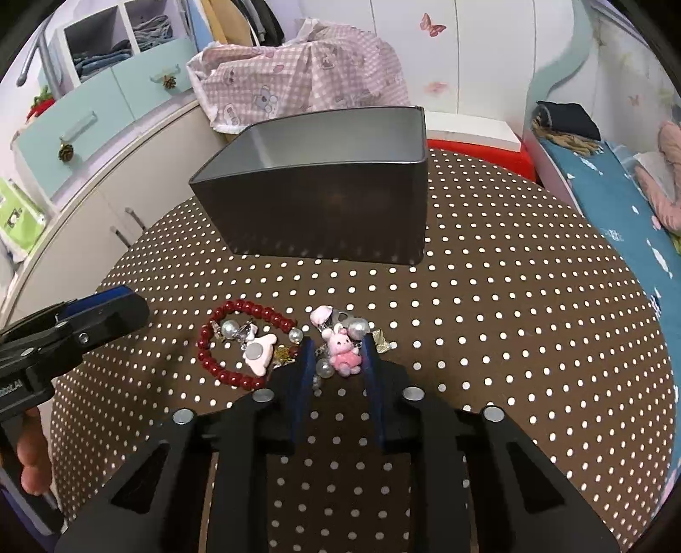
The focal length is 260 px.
Need depth of point (347, 495) from the camera. 8.7 cm.
How far away does point (339, 204) sit from the point where this was shot? 13.1 cm.
Point (450, 253) or point (316, 503): which one is farther away from the camera? Point (450, 253).
Give me the range from the camera to point (127, 301). 9.8 cm.
Camera distance of point (523, 172)? 87.4 cm.
